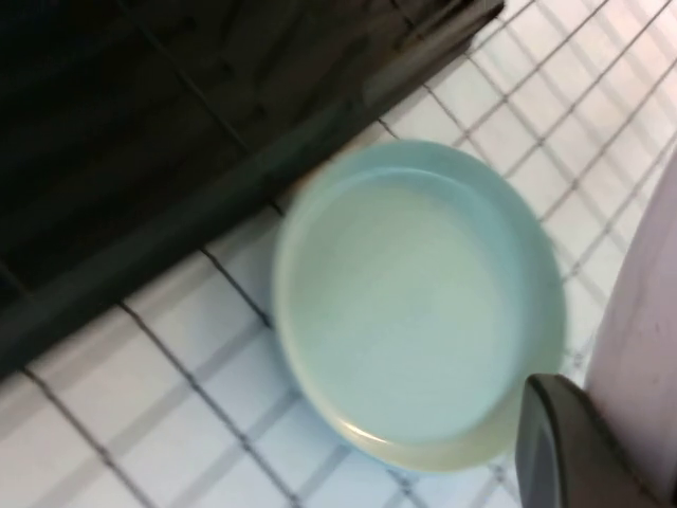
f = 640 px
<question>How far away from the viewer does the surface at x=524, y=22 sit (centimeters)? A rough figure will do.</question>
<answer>approx. 50 centimeters</answer>
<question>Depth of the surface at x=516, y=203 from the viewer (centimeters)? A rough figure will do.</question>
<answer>approx. 40 centimeters</answer>
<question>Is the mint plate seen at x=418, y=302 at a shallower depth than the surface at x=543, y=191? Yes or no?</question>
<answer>yes</answer>
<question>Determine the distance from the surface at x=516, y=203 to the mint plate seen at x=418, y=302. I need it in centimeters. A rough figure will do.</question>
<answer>approx. 9 centimeters</answer>
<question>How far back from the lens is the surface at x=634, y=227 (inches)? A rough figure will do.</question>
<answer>approx. 19 inches</answer>
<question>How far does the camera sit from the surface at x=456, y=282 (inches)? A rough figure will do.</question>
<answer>approx. 15 inches</answer>
